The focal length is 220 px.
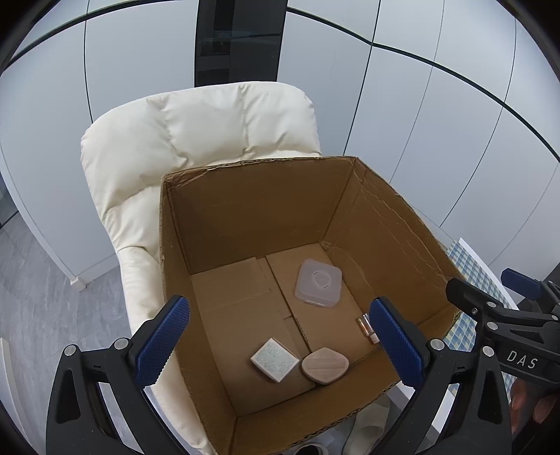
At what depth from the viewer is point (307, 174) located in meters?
0.302

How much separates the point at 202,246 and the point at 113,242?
157 millimetres

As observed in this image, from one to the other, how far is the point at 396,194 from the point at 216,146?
33.0 cm

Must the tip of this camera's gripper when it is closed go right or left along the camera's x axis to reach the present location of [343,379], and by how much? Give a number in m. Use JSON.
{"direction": "right", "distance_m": 0.087}

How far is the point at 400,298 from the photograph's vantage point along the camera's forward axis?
28.4 cm

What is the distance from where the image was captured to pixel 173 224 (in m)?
0.254

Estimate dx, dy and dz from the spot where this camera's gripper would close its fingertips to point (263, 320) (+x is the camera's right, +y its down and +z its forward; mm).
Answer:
(-25, 103, 199)

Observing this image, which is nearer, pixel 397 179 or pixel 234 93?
pixel 234 93

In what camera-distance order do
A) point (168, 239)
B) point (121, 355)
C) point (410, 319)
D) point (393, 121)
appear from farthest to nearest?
point (393, 121) > point (410, 319) > point (168, 239) > point (121, 355)

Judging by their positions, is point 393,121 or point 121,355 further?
point 393,121

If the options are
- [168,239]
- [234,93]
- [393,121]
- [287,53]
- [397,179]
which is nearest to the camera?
[168,239]

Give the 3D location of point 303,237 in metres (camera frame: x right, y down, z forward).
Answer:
(0.050, 0.003, 0.424)

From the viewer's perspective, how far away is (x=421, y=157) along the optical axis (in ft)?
3.413

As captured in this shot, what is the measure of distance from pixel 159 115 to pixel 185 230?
0.225 m

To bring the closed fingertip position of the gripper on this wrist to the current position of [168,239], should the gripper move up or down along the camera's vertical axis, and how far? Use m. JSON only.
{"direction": "up", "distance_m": 0.032}

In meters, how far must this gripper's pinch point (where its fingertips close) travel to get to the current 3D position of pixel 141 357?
0.089

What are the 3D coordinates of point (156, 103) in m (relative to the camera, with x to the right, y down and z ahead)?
(-0.219, -0.238, 0.286)

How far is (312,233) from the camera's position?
426 millimetres

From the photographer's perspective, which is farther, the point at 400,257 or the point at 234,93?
the point at 234,93

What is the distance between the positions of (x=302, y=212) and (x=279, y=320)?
7.25 inches

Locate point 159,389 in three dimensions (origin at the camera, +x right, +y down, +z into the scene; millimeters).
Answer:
(-120, 155, 151)

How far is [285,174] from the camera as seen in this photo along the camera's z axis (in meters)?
0.288

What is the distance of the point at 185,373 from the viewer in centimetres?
10.9

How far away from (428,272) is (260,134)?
1.320 ft

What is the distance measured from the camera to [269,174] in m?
0.276

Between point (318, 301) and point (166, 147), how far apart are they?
382mm

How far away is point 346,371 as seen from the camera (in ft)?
0.890
